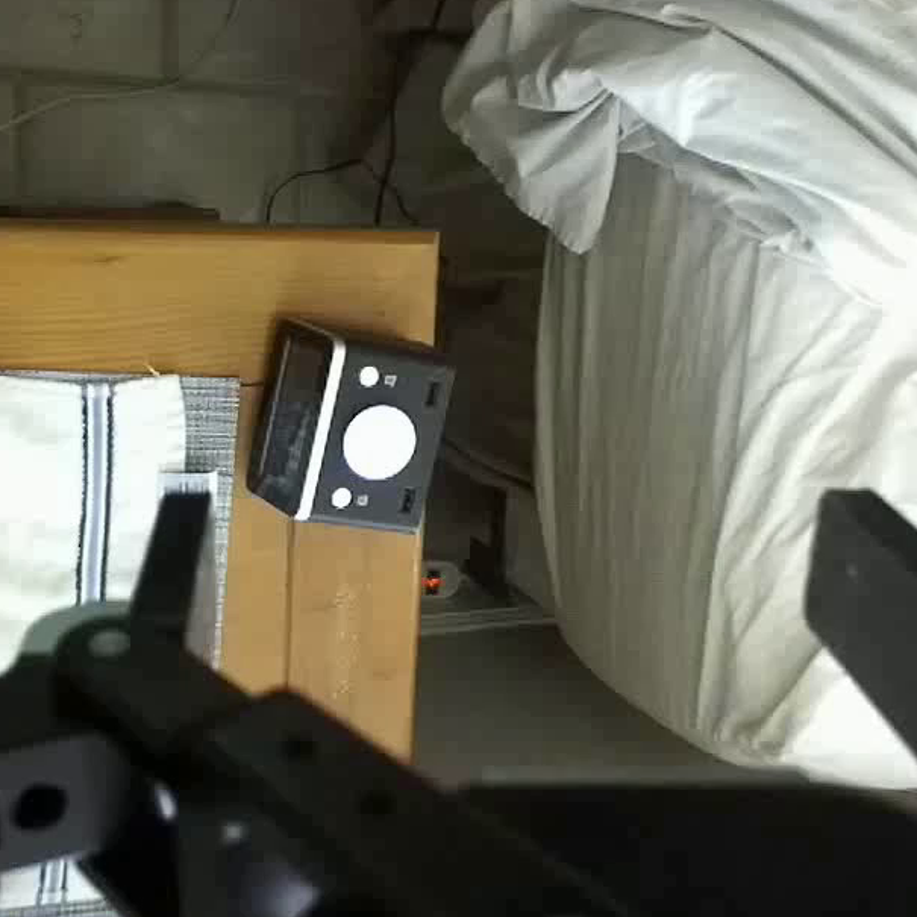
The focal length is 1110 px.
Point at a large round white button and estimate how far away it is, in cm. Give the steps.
Location: (378, 444)
Edges: (379, 405), (379, 479)
Span in pixels = 479 - 405 = 74 px
Physical span: about 3.9 cm
Depth = focal length * physical span / span in pixels = 1110 * 3.9 / 74 = 58.5 cm
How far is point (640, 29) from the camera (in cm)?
70.2
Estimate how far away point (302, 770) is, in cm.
8.9
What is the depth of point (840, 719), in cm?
75.7
